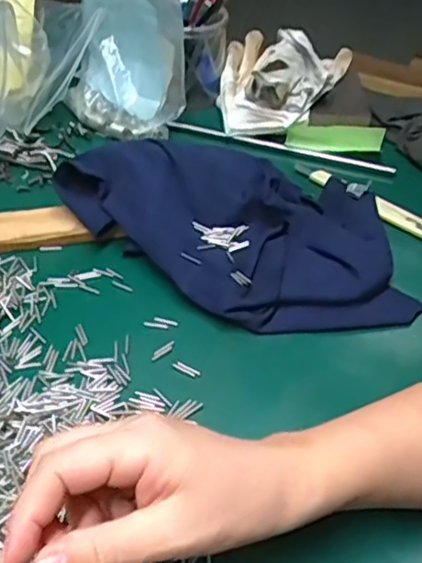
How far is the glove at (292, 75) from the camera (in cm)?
66.2
